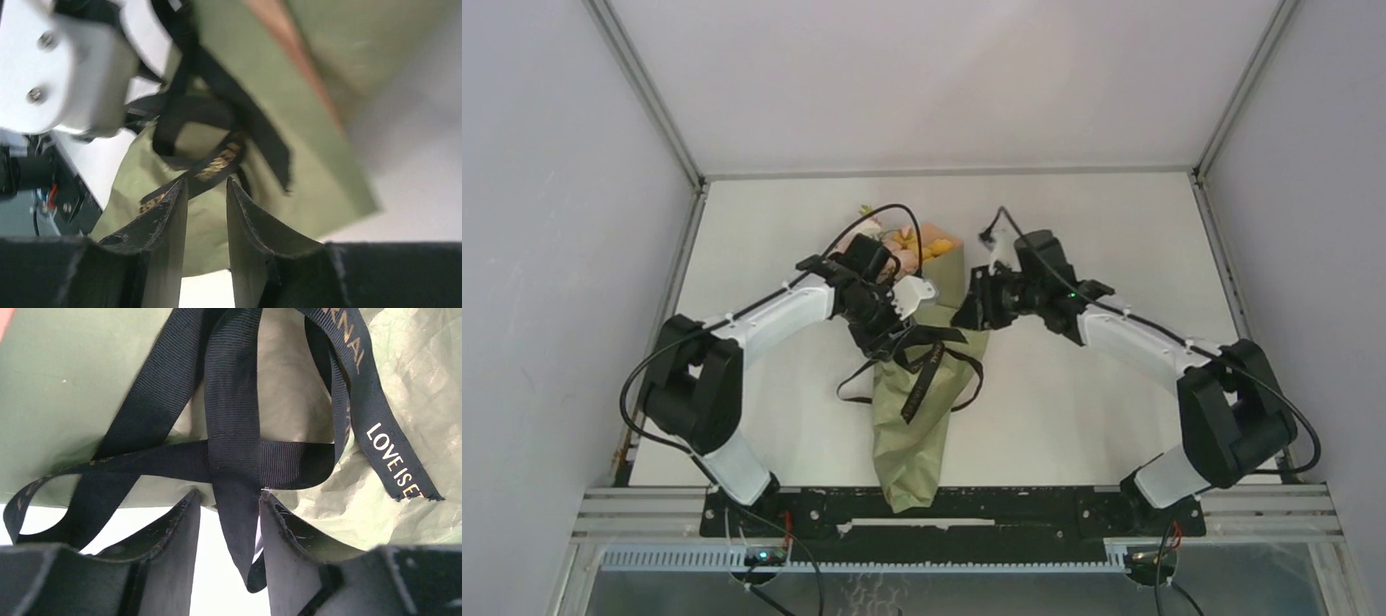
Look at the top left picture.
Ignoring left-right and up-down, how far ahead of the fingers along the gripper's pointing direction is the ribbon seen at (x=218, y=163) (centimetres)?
5.6 cm
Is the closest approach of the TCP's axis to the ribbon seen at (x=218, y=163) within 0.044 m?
no
